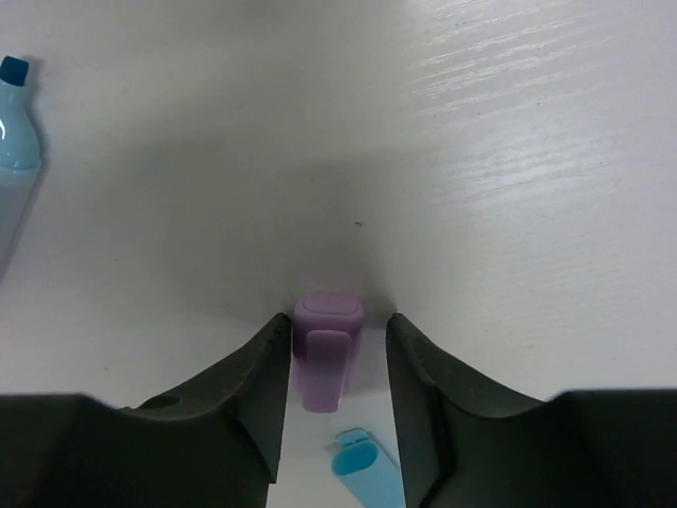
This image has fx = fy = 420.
Need the closer of the spot at pixel (71, 282) and the spot at pixel (105, 66) to the camera.
the spot at pixel (105, 66)
Is it the spot at pixel (555, 225) or the spot at pixel (650, 19) that's farther from the camera?
the spot at pixel (555, 225)
Along the viewing direction, how far away is the spot at pixel (367, 202)?
4.9 inches
What's the depth of the spot at pixel (86, 329) in this frame?
6.0 inches
Calculate the distance from the spot at pixel (237, 381) to the spot at pixel (650, 19).
5.0 inches
From the camera, how far is the spot at pixel (237, 381)?
3.4 inches
